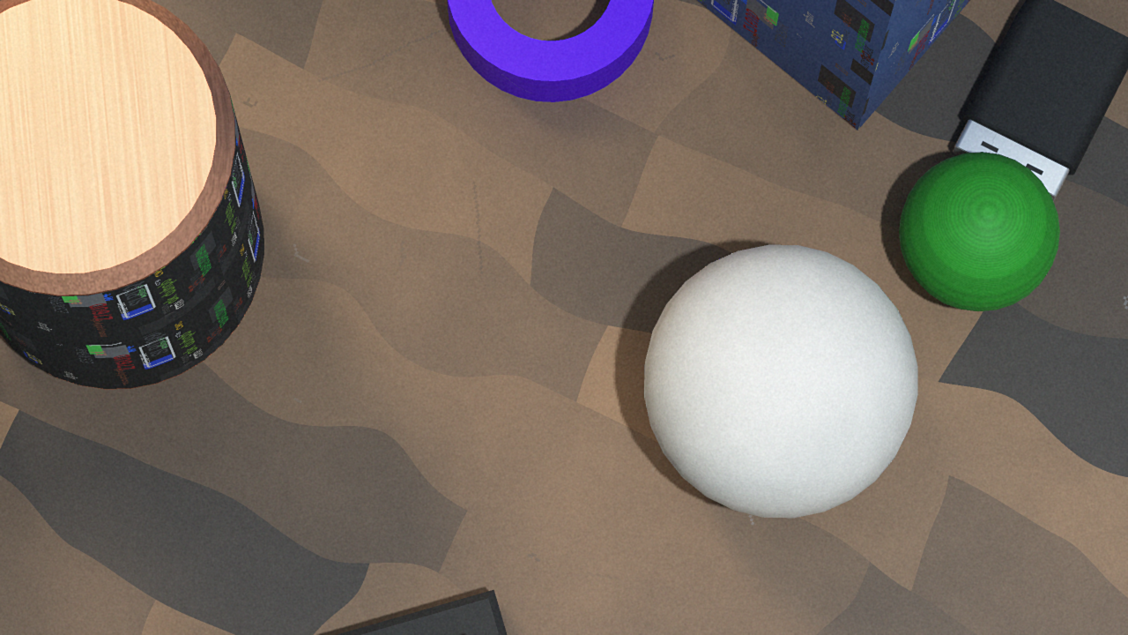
Q: Please estimate how far the ball @ (979, 231) lies from the surface at (826, 28).
[a] 6.2 cm
[b] 12.4 cm
A: a
Q: What's the depth of the plug @ (1046, 91) in this frame?
[a] 37.7 cm
[b] 101.8 cm
[c] 167.2 cm
[d] 61.9 cm
A: b
Q: Depth reading at the ball @ (979, 231)?
[a] 98.0 cm
[b] 174.6 cm
A: a
Q: Checking: how far is the surface at (160, 290) from the plug @ (1046, 91)?
[a] 24.0 cm
[b] 44.3 cm
[c] 81.7 cm
[d] 150.7 cm
A: a
Q: Where along the depth axis is the surface at (706, 347), counting from the camera?
[a] 95.1 cm
[b] 46.2 cm
A: a
Q: From where this photo was taken, how far away is the surface at (1098, 22)?
[a] 102.2 cm
[b] 221.3 cm
[c] 47.2 cm
[d] 479.0 cm
A: a
Q: Does the surface at (152, 78) lie beyond 40 cm of the camera?
[a] No
[b] Yes
A: b
Q: So is the surface at (709, 108) further from the camera than 200 cm, would you say?
[a] Yes
[b] No
A: b
